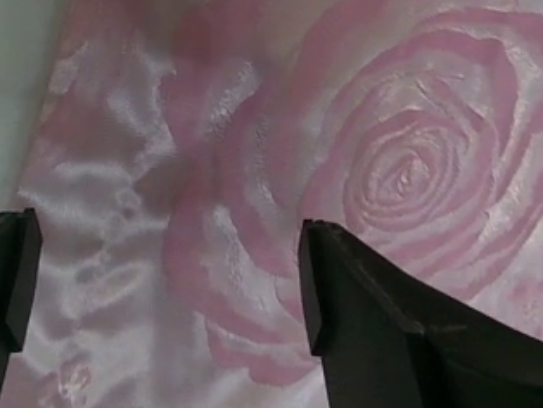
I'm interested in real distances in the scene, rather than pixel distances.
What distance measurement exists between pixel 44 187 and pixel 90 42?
42 mm

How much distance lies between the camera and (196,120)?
7.10 inches

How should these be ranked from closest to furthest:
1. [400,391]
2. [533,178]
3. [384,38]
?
1. [400,391]
2. [384,38]
3. [533,178]

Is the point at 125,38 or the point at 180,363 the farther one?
the point at 180,363

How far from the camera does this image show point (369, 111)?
19.7cm

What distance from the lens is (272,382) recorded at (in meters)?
0.245

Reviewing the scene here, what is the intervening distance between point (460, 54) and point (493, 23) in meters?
0.012

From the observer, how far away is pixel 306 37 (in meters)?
0.177

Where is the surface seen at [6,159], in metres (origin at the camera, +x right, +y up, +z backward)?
(-0.069, 0.011, -0.171)

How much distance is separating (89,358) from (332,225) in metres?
0.103

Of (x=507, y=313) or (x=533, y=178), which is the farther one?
(x=507, y=313)

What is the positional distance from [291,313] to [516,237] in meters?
0.086

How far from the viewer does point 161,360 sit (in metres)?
0.218

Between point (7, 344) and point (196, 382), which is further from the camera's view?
point (196, 382)

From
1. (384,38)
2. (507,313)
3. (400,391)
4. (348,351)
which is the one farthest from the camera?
(507,313)

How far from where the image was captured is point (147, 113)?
17.6cm

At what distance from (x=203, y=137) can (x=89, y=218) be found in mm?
39

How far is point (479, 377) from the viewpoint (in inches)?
2.69

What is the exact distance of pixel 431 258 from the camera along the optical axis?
9.52 inches

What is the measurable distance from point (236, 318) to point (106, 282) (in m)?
0.047

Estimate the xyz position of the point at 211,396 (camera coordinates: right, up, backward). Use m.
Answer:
(-0.021, -0.066, -0.237)

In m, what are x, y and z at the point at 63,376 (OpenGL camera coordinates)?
(-0.064, -0.053, -0.207)

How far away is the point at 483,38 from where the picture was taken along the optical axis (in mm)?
198
